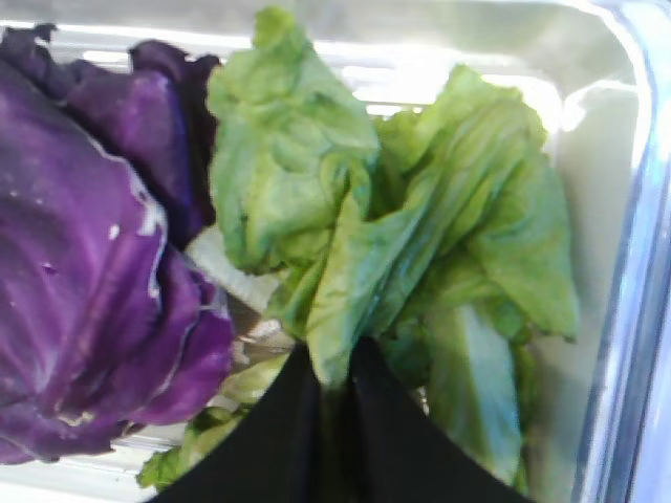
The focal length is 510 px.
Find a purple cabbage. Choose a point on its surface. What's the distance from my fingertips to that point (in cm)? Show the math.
Where the fingertips would meet: at (337, 377), depth ≈ 11.9 cm
Purple cabbage: at (117, 332), depth ≈ 10.8 cm
Forward = object depth − fingertip depth = 10.8 − 11.9 = -1.1 cm
Right of the fingertips ≈ -4.6 cm
Down from the fingertips ≈ -1.3 cm
Straight-line distance = √(forward² + right² + down²) = √((-1.1)² + (-4.6)² + (-1.3)²) = 4.9 cm
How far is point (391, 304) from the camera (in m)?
0.11
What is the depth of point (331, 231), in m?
0.11
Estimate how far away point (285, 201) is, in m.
0.10
